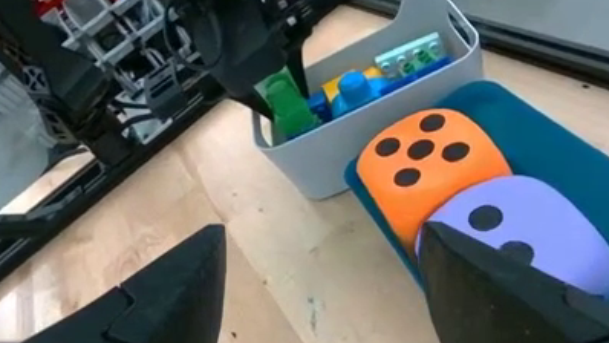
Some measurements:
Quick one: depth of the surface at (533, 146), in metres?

0.319 metres.

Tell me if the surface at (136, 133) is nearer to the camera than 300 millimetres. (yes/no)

No.

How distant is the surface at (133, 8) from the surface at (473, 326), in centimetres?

228.3 centimetres.

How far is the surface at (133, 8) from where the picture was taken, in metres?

2.096 metres.

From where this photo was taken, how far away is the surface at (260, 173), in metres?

0.517 metres.

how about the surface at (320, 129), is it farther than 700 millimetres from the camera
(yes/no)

No.

